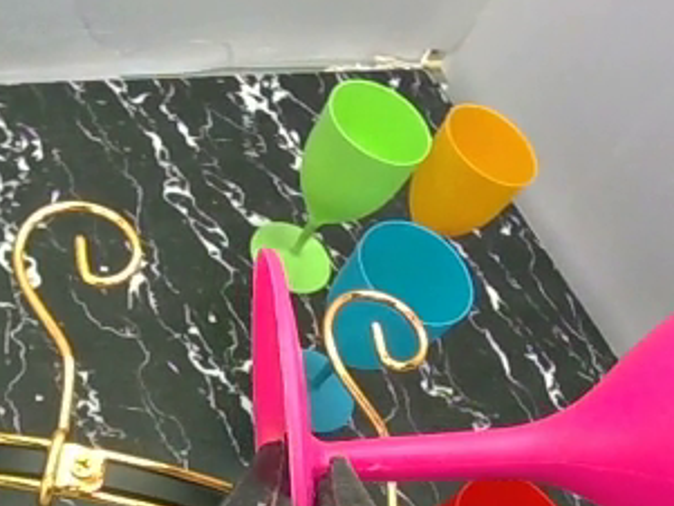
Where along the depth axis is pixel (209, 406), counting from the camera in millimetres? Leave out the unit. 636
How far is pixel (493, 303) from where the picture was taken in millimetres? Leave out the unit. 848
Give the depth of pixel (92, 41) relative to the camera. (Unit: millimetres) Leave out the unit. 784
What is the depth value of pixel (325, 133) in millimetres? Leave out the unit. 640
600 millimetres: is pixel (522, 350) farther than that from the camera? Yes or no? Yes.
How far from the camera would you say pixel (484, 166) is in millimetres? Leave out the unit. 723
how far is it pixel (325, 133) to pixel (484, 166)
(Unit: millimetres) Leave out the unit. 153
